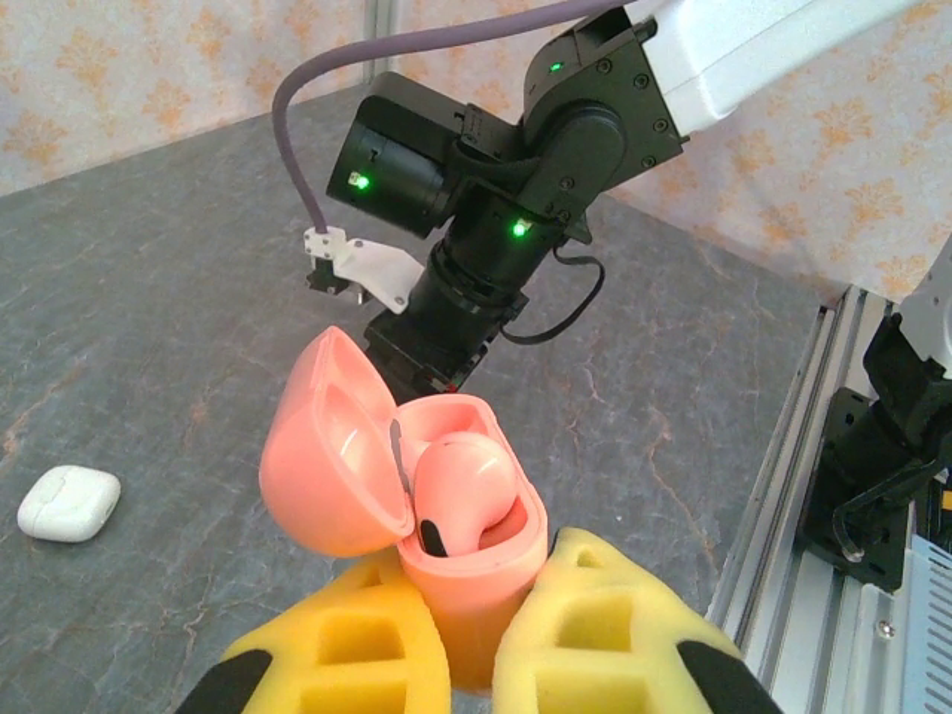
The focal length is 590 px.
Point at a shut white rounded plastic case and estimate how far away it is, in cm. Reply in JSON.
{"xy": [69, 505], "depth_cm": 33.4}
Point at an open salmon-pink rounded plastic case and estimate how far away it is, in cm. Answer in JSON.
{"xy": [335, 448], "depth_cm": 7.3}
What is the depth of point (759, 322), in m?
0.61
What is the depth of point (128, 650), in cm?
30.5
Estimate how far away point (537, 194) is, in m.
0.28
